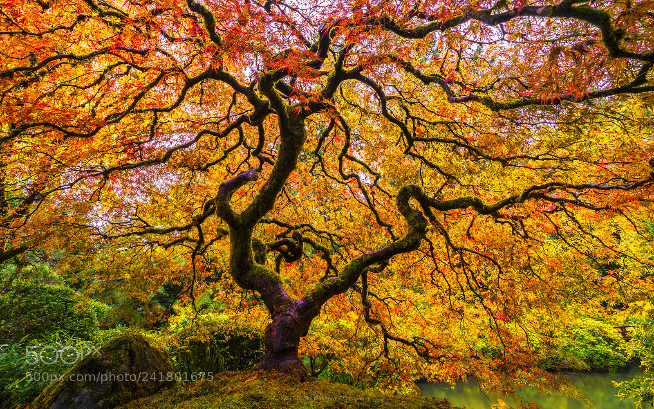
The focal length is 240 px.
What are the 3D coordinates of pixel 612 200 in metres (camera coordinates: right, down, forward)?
(2.35, -0.03, 1.99)

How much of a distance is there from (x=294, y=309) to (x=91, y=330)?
19.5 feet

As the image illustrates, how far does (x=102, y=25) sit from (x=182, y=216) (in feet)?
8.41

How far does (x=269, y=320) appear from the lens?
3.95 m

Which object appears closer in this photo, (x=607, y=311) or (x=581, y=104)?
(x=581, y=104)

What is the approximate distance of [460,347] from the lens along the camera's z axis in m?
3.85

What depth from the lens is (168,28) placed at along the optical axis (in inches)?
87.9

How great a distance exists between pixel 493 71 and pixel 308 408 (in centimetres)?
312

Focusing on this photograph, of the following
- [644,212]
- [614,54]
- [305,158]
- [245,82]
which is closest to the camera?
[614,54]

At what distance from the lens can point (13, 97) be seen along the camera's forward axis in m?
2.13

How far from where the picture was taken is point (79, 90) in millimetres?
2697

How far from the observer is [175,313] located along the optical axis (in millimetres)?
5742

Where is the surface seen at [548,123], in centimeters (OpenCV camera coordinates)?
(184, -67, 201)

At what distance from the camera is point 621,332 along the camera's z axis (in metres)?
7.72

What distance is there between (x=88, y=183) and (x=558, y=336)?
11346mm

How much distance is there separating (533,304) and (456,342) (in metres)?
1.29

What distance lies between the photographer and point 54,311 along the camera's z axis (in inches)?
199

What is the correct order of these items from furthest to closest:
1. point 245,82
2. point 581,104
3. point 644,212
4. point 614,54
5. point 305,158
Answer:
point 305,158, point 245,82, point 644,212, point 581,104, point 614,54

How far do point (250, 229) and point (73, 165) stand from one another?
1.96 m

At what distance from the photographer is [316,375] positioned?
492 cm

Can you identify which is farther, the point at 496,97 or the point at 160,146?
the point at 160,146

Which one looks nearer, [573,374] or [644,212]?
[644,212]

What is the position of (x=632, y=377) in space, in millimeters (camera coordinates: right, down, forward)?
(10471, 5926, 8289)
